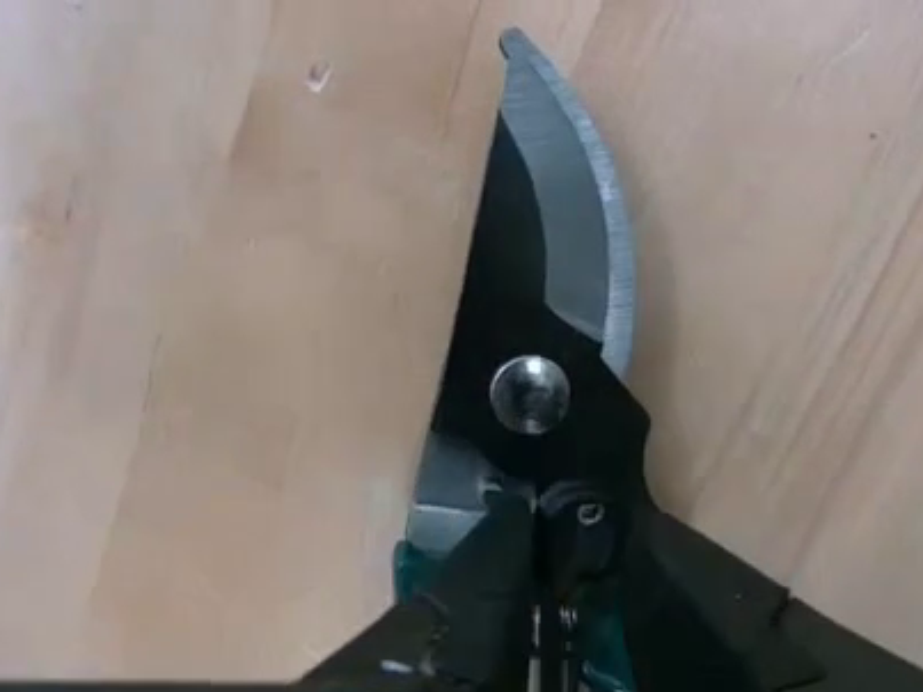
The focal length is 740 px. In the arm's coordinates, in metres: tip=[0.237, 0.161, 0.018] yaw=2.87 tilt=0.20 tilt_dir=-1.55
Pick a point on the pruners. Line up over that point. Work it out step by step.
Pruners: pixel (539, 402)
Where the gripper would land: (577, 547)
Offset right in the image ≈ -0.006 m
Offset up in the image ≈ 0.021 m
Image right, in the arm's axes = (cos(yaw), sin(yaw)) = (cos(2.87), sin(2.87)) = (-0.963, 0.268)
Image up, in the arm's axes = (-sin(yaw), cos(yaw)) = (-0.268, -0.963)
Move = offset right × image right + offset up × image up = -0.006 × (-0.963, 0.268) + 0.021 × (-0.268, -0.963) = (0.000, -0.022) m
Goal = tip + move = (0.237, 0.161) + (0.000, -0.022) = (0.237, 0.139) m
Length of the move = √(0.000² + (-0.022)²) = 0.022 m
Lined up to begin with (within 0.02 m)? 0.022 ≥ 0.02, so no
